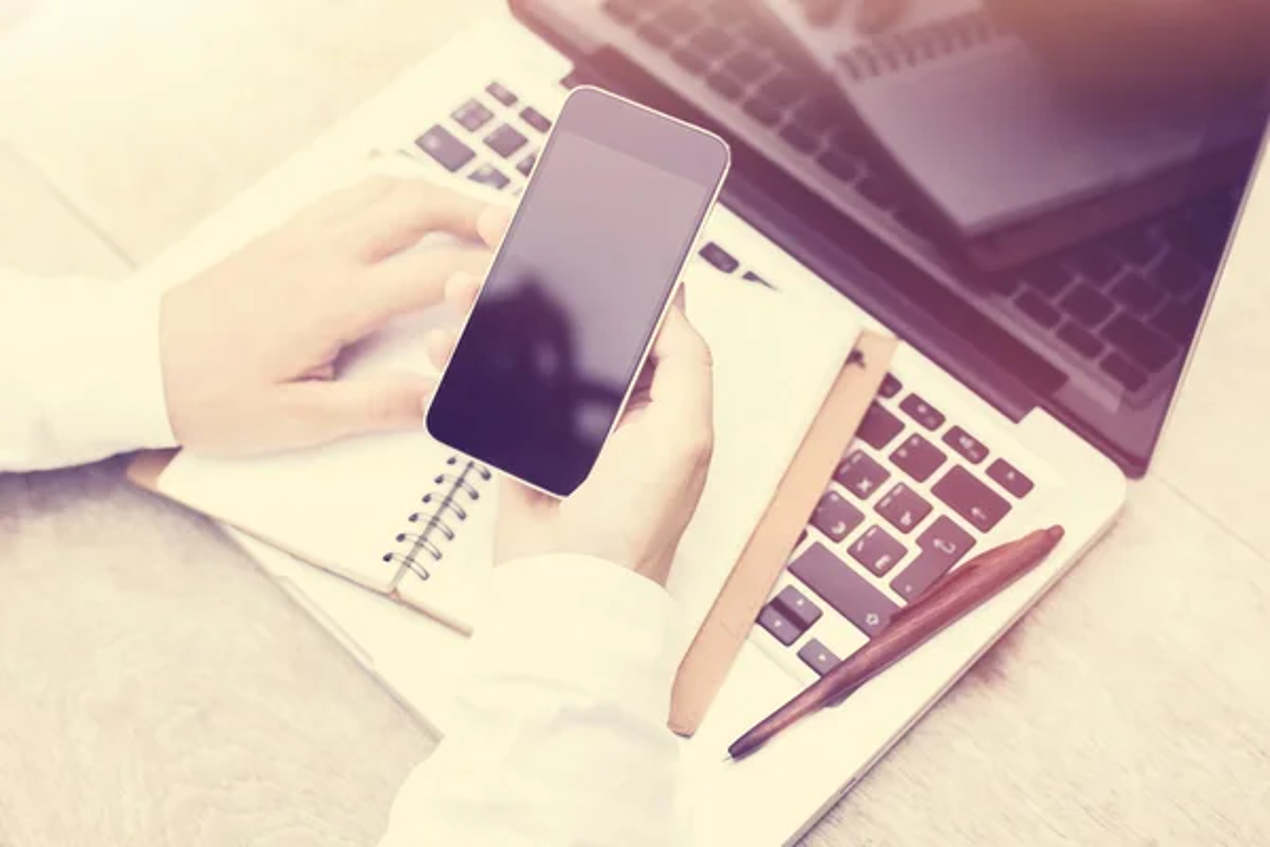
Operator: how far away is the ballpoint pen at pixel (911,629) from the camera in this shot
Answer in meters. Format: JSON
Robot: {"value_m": 0.648}
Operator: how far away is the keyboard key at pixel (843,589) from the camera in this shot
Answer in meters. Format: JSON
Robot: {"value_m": 0.666}
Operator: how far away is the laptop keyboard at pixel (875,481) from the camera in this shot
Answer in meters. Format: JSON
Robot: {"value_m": 0.684}
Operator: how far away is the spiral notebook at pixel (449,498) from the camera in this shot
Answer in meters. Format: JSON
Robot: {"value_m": 0.677}
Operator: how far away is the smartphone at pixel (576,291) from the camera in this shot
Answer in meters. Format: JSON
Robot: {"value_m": 0.656}
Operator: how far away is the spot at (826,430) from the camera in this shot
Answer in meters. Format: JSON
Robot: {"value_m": 0.688}
